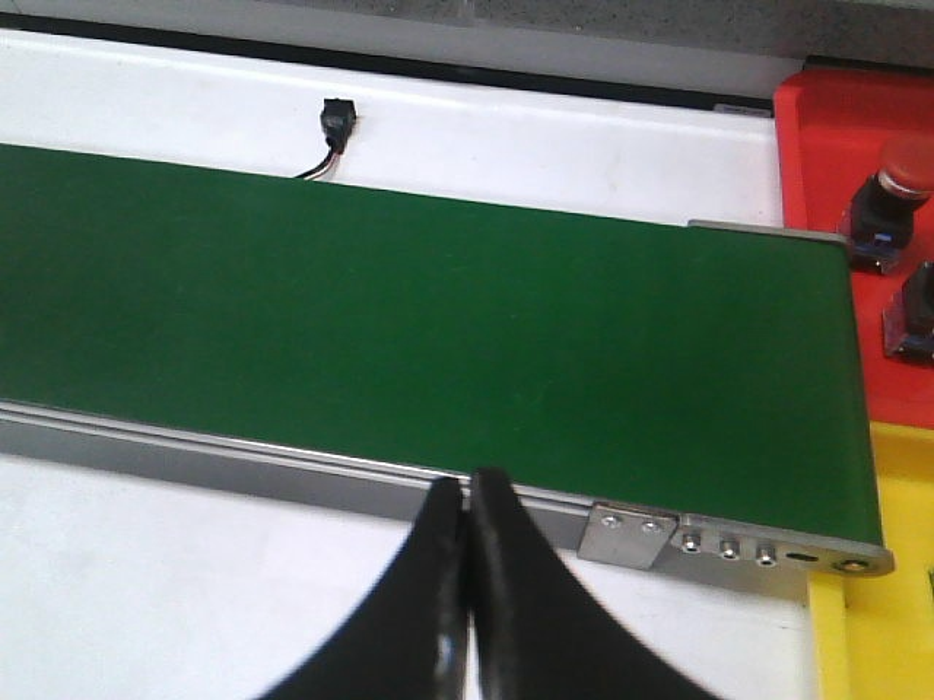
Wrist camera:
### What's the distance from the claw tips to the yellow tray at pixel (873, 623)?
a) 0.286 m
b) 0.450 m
a

